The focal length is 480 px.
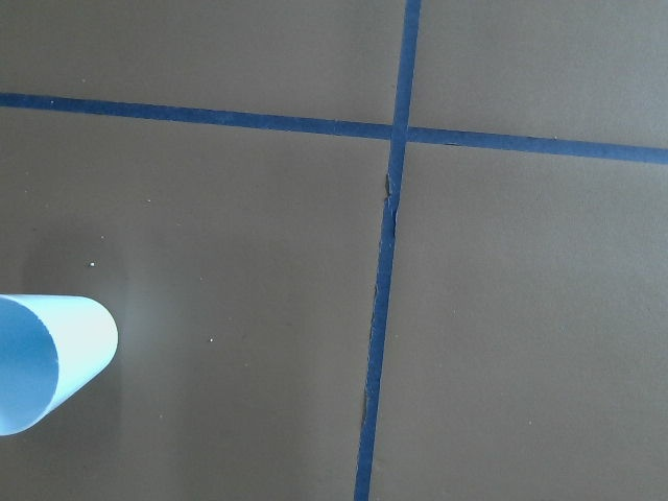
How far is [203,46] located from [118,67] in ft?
0.201

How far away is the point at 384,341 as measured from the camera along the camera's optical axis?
1.088 feet

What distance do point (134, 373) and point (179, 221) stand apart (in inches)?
4.40

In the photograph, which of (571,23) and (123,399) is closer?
(571,23)

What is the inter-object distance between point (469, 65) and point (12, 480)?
436mm

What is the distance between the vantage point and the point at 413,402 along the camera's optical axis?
0.332 m

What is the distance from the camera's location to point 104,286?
34.0 centimetres

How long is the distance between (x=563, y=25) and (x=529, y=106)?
0.058 metres

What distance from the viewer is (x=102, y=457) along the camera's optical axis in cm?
34.3

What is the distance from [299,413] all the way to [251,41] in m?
0.259

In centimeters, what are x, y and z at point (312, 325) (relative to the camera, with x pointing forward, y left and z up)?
(33.4, 1.6, -5.3)

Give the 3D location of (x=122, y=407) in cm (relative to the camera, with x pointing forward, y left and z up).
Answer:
(34.2, 15.1, -11.2)

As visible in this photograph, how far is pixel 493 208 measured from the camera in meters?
0.325

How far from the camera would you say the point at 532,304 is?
32.6cm

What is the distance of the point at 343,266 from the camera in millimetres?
331

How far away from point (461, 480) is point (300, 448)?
0.113m

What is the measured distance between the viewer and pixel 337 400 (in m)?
0.334

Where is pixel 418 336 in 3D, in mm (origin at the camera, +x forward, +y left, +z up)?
(330, -57, -60)

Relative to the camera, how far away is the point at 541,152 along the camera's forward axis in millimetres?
323
